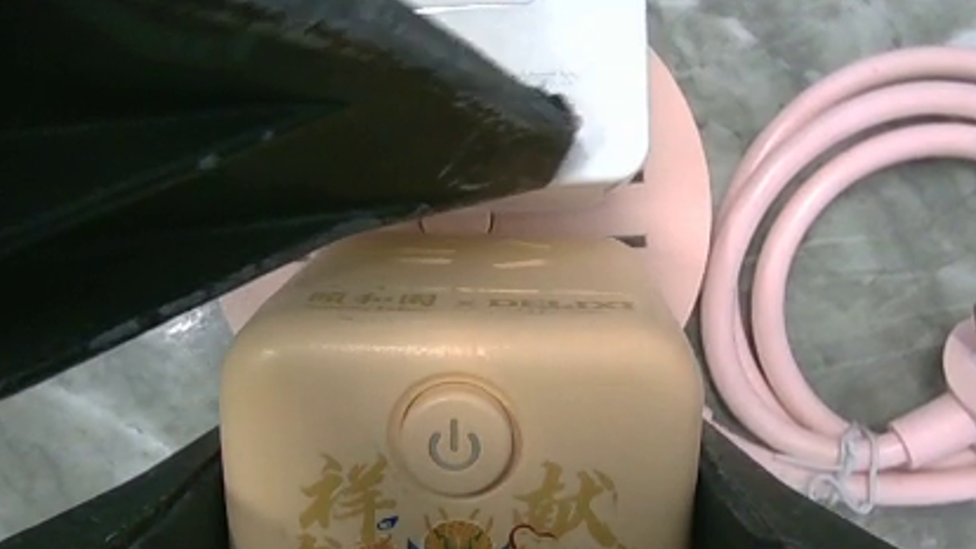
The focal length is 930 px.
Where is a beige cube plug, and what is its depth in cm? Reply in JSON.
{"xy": [465, 415], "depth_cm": 10.3}
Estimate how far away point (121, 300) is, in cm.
9.6
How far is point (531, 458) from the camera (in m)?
0.105
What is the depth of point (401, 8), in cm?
8.3
